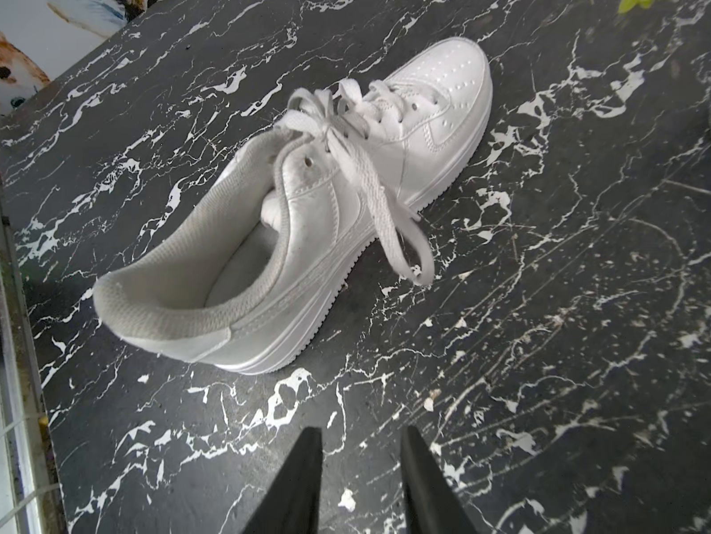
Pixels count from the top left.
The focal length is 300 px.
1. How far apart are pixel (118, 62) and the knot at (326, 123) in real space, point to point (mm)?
about 443 millimeters
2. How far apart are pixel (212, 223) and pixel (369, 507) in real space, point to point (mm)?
about 184 millimeters
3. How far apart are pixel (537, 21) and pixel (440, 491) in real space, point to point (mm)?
about 363 millimeters
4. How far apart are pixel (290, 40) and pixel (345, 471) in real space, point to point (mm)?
about 399 millimeters
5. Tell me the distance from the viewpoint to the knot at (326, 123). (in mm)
about 148 millimeters
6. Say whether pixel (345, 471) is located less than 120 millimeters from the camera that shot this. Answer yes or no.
no
